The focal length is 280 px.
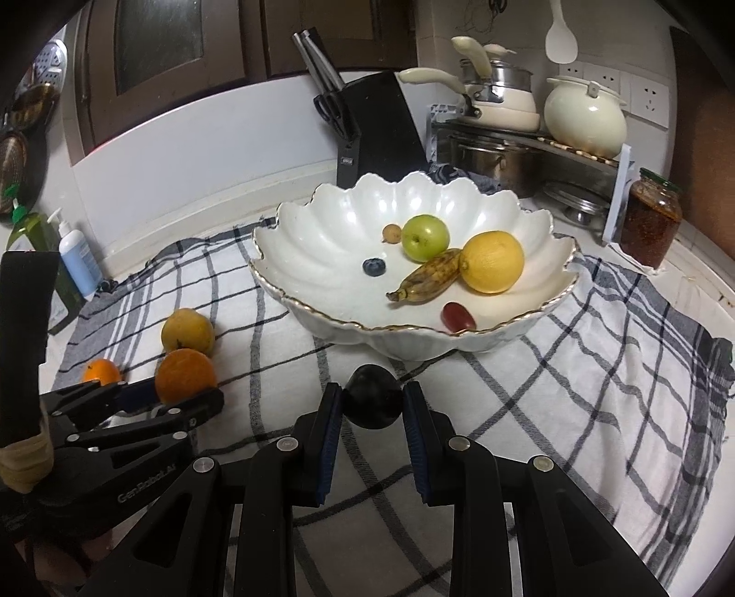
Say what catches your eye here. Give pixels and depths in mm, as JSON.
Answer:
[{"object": "dark plum", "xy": [373, 402], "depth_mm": 113}, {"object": "scalloped bowl", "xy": [322, 317], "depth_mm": 146}]

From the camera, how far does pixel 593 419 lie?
0.14 m

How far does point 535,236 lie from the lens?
243 millimetres

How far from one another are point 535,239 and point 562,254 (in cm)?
5.3

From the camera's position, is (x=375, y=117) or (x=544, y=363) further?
(x=375, y=117)

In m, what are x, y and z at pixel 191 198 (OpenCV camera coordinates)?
(-0.330, -0.216, 0.410)

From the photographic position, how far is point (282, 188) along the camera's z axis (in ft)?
1.56

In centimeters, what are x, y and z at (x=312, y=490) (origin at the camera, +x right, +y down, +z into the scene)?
(-1.5, 4.5, 6.2)

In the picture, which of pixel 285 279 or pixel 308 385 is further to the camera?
pixel 285 279

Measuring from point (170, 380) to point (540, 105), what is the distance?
2.273ft

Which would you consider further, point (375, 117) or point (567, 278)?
point (375, 117)

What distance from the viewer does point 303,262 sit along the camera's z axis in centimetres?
27.2

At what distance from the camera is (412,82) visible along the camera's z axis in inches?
12.61

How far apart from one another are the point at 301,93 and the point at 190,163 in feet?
0.77

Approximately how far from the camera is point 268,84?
349 mm

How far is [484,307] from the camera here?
0.23 metres

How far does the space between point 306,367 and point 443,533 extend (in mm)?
147

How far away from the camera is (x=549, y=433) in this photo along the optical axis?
0.15m
